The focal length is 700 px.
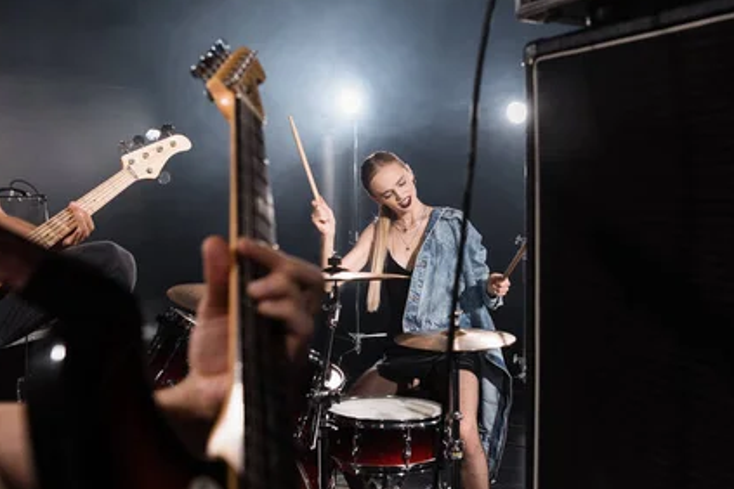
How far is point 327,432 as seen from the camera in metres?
2.74

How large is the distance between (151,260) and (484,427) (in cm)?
305

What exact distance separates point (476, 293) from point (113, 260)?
1.72 metres

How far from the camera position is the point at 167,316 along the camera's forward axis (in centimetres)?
319

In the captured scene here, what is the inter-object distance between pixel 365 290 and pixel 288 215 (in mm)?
890

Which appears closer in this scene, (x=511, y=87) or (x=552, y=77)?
(x=552, y=77)

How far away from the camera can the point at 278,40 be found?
558 cm

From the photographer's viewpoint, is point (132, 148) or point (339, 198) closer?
point (132, 148)

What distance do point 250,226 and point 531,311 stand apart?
52 centimetres

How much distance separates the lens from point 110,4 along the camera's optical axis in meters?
5.08

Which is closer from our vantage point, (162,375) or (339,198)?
(162,375)

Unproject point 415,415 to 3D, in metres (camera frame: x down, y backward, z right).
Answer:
(0.64, -2.63, 0.18)

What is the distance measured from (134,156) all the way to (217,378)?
319 centimetres

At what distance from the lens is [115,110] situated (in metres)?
5.10

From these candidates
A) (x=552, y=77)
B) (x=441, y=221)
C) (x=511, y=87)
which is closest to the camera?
(x=552, y=77)

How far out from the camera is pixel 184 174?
5.34 meters

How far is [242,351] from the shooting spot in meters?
0.61

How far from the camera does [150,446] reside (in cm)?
57

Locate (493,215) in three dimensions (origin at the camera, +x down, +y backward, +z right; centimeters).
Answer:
(-25, -599, 110)

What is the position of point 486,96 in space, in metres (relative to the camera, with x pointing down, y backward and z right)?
(-1.23, -5.71, 1.00)

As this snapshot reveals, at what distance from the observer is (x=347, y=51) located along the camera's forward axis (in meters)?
5.77

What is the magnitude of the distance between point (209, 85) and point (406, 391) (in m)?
2.57

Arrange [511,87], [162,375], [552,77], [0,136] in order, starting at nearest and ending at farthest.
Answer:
[552,77], [162,375], [0,136], [511,87]
